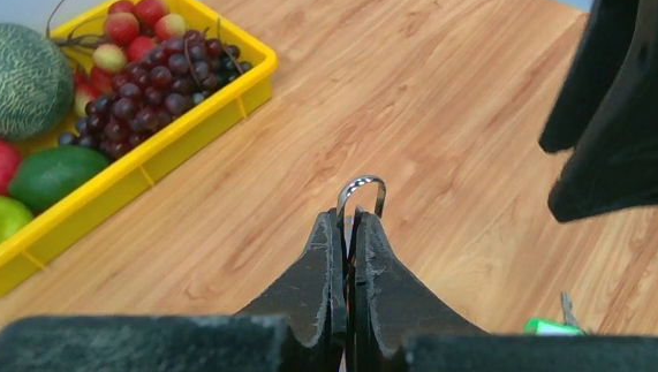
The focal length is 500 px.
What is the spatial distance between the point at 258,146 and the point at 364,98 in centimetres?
13.6

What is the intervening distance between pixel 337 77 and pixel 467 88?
0.16m

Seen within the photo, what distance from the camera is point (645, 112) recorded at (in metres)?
0.16

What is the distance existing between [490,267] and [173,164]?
337 mm

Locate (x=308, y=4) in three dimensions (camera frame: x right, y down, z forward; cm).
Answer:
(-2.8, -25.5, 68.9)

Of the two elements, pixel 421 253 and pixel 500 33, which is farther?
pixel 500 33

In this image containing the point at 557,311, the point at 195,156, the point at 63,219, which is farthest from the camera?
the point at 195,156

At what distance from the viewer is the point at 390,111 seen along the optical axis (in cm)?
56.7

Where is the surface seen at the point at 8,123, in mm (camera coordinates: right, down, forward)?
(-312, -61, 497)

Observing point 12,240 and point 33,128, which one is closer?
point 12,240

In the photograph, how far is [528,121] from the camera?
21.36 inches

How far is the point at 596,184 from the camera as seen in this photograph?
0.18 metres

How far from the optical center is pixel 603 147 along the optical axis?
17.3 cm

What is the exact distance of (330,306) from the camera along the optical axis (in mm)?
83

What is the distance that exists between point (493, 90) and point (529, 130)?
69mm

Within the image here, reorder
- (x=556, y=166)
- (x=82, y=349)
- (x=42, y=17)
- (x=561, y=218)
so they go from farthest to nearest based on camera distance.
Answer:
(x=42, y=17) → (x=556, y=166) → (x=561, y=218) → (x=82, y=349)

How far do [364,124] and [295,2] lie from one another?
24.8 cm

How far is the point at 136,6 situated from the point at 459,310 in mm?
503

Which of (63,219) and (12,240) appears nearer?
(12,240)

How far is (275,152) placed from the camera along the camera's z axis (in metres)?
0.55

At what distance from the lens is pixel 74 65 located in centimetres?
59.2

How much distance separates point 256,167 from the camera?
53.9cm

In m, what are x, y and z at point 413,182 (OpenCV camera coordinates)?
(0.087, -0.004, 0.511)
